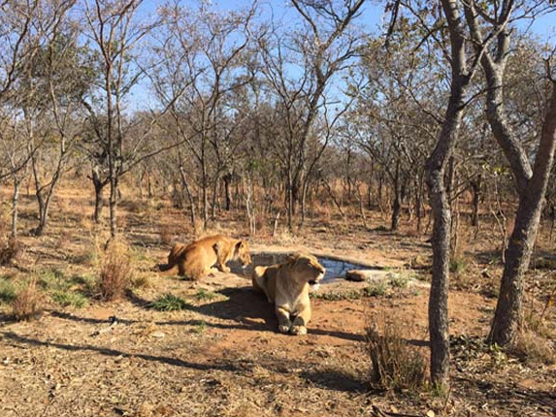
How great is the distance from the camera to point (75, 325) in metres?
5.91

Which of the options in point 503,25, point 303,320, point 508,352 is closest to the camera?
point 503,25

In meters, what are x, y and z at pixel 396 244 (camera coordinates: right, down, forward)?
(3.92, 1.20, 14.32)

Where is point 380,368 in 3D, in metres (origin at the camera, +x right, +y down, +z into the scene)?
(0.97, 1.51, 4.10)

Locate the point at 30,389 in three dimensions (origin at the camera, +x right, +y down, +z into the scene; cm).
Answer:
(-239, 175, 419)

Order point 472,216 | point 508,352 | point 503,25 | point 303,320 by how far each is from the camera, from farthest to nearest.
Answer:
point 472,216 → point 303,320 → point 508,352 → point 503,25

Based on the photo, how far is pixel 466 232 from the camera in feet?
50.0

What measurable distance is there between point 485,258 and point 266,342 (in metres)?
8.25

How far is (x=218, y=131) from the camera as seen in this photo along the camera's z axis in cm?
2191

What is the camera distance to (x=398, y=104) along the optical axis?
40.9 feet

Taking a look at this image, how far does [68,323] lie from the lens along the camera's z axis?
5960 millimetres

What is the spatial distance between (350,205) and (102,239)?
22.2 meters

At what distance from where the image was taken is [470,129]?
43.7 ft

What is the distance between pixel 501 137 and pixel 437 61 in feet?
12.3

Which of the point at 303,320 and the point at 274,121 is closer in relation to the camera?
the point at 303,320

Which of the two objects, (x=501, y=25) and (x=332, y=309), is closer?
(x=501, y=25)

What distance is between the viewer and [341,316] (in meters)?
6.58

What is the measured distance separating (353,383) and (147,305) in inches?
148

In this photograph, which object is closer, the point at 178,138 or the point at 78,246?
the point at 78,246

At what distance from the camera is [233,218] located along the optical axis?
2168 cm

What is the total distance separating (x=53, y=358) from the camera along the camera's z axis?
4.88 meters

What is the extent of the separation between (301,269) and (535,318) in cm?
322

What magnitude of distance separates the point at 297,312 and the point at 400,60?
8010 mm
